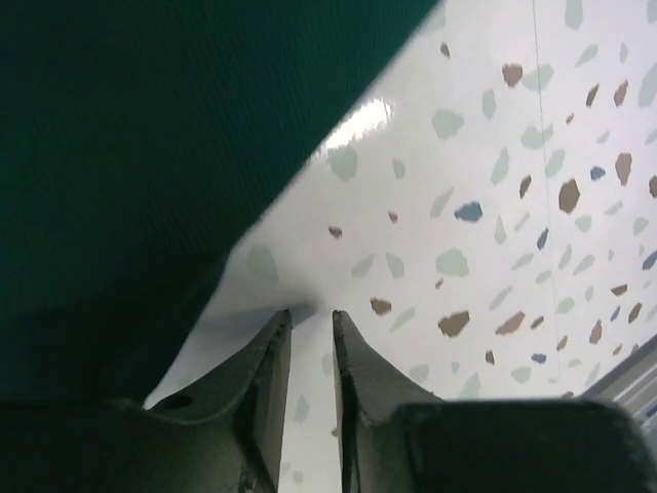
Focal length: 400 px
Give me the depth of the point at column 117, row 364.
12.9 cm.
What's the distance from my viewpoint to the point at column 200, row 324?
14.1 cm.
Determine the additional camera distance of the point at column 204, row 361 over the point at column 360, row 344.
3.9 cm.
how far between the point at column 200, row 324 and the point at column 117, row 364
2.8 cm.
I need to know which of the point at column 131, row 134 and the point at column 406, row 90 is farther from the camera.
The point at column 406, row 90.
What's the depth to the point at column 386, row 124?
14.3 cm.
